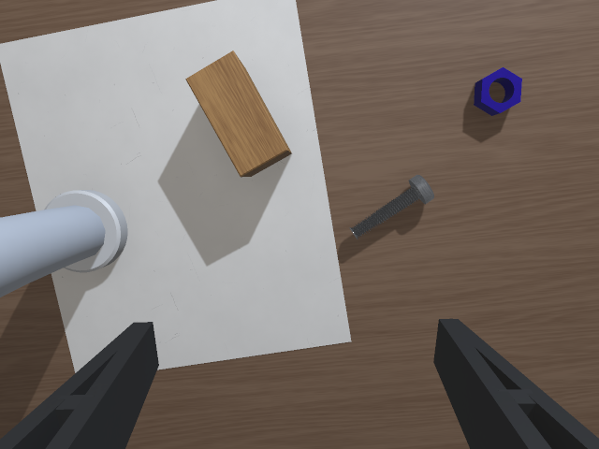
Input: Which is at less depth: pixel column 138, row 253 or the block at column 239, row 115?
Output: The block at column 239, row 115, it seems.
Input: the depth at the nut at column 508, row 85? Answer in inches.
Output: It's roughly 16.8 in from the lens.
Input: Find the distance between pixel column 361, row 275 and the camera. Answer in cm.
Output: I'd say 46.7 cm.
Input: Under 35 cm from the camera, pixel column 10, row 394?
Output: no
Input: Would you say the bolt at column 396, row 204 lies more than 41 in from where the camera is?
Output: no
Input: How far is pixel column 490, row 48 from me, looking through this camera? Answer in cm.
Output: The camera is 43.3 cm from pixel column 490, row 48.
